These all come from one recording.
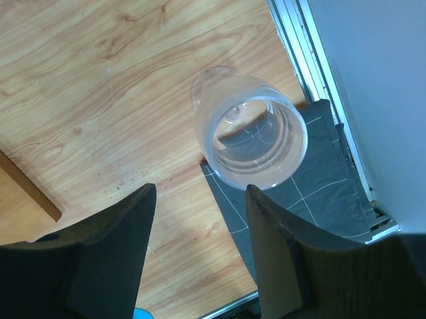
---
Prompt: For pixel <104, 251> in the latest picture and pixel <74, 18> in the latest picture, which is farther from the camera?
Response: Pixel <74, 18> in the latest picture

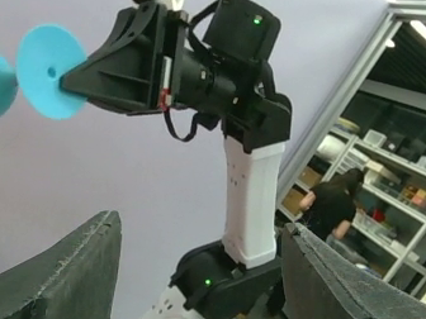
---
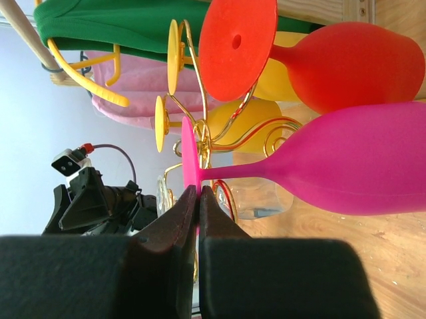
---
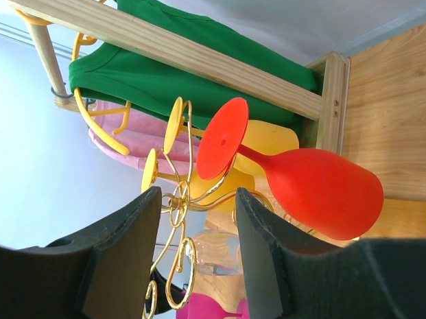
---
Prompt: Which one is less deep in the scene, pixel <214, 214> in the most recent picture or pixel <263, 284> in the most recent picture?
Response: Pixel <263, 284> in the most recent picture

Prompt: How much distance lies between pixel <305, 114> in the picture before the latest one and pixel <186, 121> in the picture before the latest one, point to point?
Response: ~487 mm

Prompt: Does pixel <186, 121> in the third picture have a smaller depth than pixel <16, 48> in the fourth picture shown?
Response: Yes

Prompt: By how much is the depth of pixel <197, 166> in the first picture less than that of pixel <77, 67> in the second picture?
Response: 59 mm

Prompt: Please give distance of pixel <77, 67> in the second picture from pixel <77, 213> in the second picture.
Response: ~531 mm

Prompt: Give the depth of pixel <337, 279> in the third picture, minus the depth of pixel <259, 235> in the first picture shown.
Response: -79 mm

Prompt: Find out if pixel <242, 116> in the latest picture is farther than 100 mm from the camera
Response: Yes

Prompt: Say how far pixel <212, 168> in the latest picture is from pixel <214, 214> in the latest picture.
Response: ~766 mm

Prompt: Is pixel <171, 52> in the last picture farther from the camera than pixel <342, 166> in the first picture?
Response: Yes

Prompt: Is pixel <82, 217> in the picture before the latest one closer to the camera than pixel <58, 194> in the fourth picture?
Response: Yes

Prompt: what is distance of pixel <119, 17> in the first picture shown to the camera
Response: ~271 mm

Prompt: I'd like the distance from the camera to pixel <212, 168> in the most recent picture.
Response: ~219 mm

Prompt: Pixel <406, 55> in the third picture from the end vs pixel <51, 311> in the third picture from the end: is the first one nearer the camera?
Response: No

